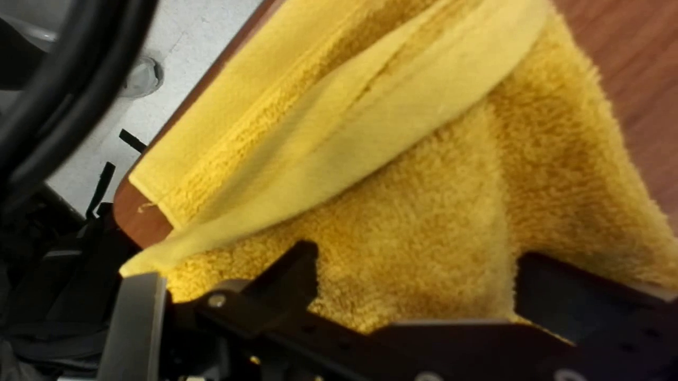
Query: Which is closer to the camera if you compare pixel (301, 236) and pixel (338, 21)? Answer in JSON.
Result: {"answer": "pixel (338, 21)"}
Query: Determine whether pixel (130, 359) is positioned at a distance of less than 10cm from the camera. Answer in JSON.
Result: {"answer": true}
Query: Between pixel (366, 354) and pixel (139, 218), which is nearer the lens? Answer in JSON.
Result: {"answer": "pixel (366, 354)"}
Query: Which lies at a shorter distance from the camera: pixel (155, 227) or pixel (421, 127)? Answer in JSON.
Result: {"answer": "pixel (421, 127)"}
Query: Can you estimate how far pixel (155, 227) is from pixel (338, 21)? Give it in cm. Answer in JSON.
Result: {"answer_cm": 12.1}
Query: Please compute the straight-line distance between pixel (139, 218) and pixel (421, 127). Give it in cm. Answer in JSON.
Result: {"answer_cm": 13.4}
